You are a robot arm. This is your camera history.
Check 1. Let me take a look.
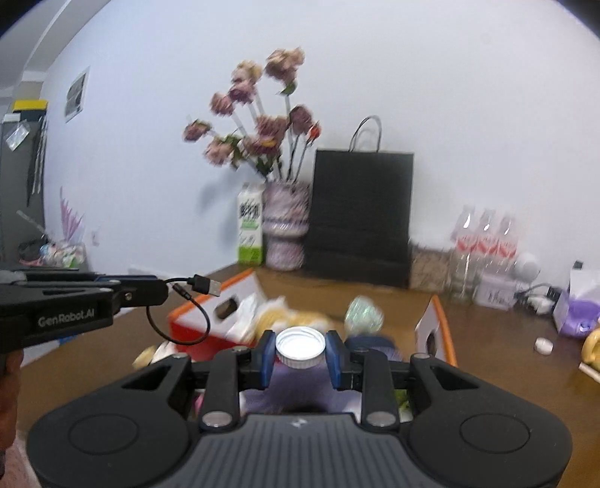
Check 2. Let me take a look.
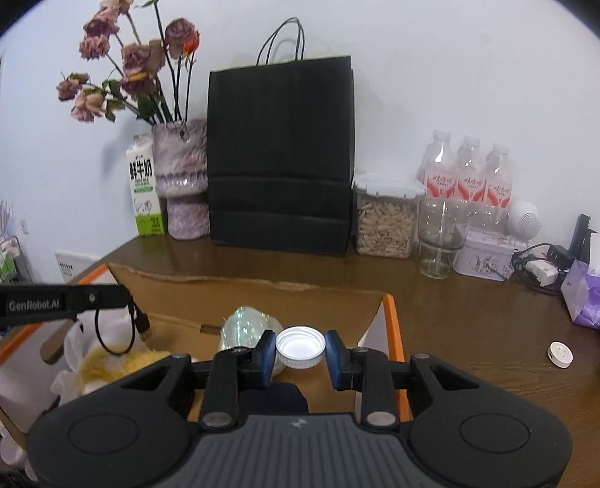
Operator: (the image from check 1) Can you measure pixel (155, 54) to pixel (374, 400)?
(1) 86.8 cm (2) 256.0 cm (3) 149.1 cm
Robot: 3
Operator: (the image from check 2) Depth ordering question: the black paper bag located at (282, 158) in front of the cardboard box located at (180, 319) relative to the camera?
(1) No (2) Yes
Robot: 1
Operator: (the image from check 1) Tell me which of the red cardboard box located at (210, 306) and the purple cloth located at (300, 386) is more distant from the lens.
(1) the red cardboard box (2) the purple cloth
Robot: 1
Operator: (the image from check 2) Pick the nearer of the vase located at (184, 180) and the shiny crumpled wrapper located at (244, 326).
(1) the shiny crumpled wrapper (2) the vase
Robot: 1
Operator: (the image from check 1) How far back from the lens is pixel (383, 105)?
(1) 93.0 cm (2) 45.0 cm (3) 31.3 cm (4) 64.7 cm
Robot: 4
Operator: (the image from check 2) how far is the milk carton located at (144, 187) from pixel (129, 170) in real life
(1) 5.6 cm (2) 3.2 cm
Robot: 1
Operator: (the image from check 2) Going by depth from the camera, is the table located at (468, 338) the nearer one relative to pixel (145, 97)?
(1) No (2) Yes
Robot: 2
